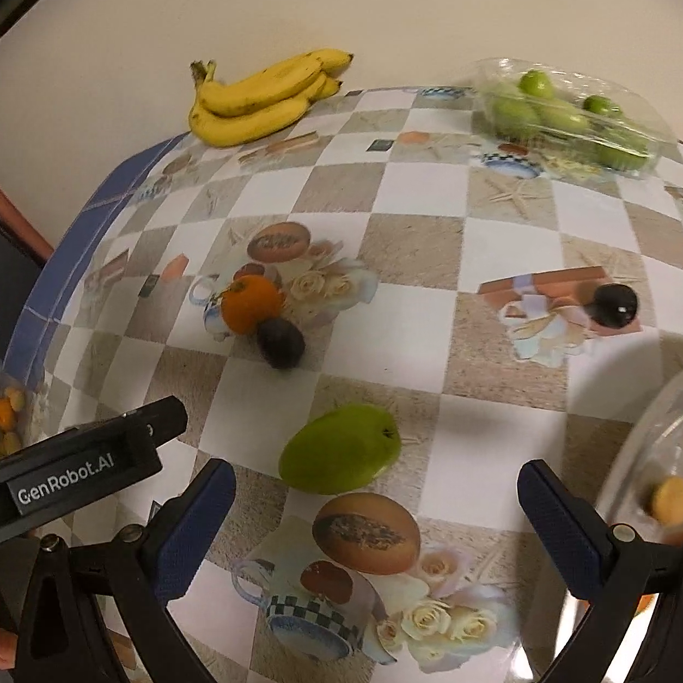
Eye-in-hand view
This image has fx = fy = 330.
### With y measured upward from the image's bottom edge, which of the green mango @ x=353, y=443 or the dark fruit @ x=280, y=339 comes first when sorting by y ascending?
the green mango

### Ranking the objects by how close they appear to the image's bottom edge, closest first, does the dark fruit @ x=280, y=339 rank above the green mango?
no

